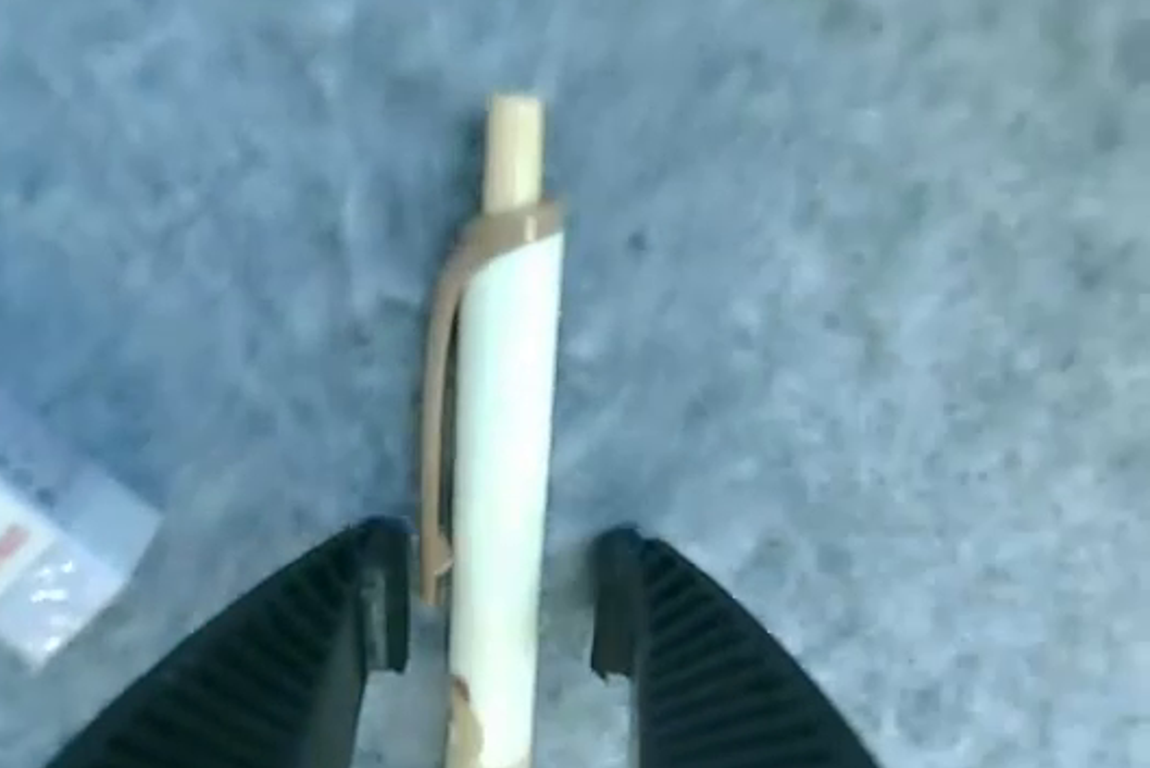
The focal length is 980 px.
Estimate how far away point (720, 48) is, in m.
0.105
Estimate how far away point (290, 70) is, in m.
0.106
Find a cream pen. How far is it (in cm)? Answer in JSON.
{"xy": [498, 440], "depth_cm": 11.2}
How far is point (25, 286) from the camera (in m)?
0.113
